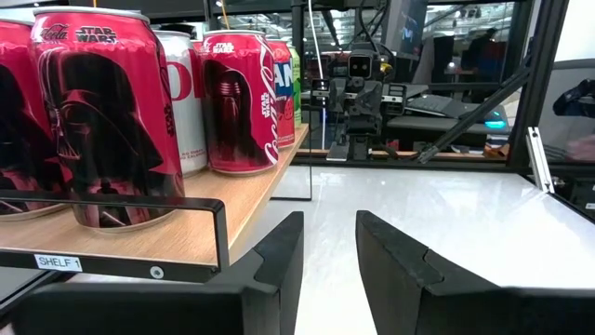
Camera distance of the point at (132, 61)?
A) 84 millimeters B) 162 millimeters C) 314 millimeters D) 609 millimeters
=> B
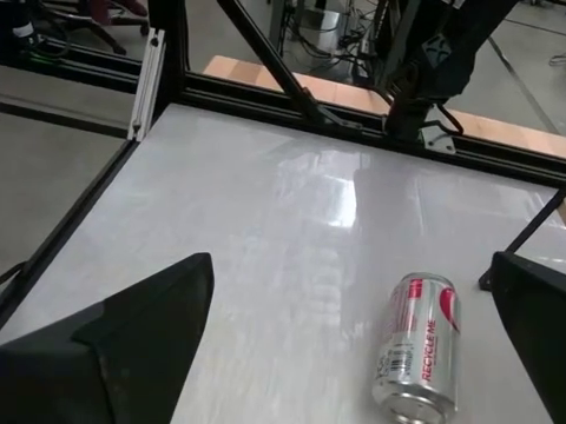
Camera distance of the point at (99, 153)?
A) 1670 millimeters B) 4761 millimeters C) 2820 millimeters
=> A
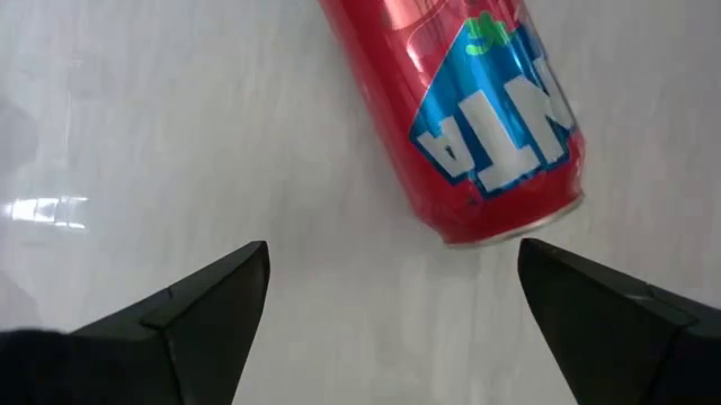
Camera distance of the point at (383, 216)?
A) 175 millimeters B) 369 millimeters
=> A
